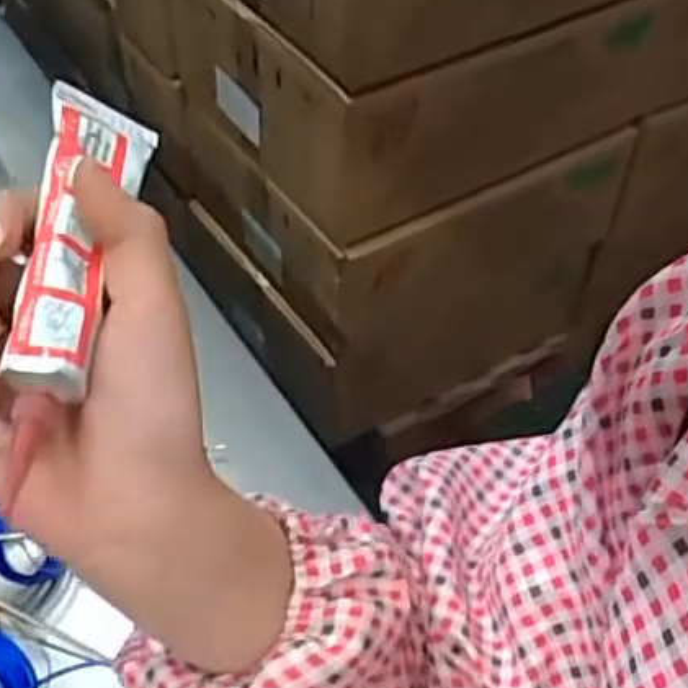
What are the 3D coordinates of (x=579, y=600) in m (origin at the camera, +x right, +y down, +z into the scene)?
(0.083, 0.090, 0.325)

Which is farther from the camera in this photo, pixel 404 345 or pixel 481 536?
pixel 404 345

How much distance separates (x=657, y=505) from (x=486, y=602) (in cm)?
12.9

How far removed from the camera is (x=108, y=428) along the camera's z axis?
264mm

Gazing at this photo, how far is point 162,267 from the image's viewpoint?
0.900 feet

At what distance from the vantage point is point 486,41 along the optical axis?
1001mm

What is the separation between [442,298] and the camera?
121.1 cm

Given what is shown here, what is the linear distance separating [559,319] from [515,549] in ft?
3.801

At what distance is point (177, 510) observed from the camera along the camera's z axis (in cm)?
27.0

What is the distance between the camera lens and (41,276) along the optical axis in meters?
0.266

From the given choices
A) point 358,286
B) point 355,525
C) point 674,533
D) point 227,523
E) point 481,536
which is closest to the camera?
point 674,533

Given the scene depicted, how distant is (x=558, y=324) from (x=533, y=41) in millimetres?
540

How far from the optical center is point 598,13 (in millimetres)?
1059

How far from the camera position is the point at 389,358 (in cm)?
121.4

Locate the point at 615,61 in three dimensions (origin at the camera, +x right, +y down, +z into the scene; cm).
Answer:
(32.5, -33.8, 114.4)

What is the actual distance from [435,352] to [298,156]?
362mm

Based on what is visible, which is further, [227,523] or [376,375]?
[376,375]

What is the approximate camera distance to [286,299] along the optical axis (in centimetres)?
123.7

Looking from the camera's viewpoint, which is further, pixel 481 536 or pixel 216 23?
pixel 216 23

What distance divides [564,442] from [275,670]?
0.420 ft

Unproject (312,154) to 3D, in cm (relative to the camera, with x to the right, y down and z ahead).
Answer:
(-3.4, -20.6, 102.6)

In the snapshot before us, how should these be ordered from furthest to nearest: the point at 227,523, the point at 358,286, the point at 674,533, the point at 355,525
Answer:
the point at 358,286 → the point at 355,525 → the point at 227,523 → the point at 674,533

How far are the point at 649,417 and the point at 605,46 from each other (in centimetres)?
93.2
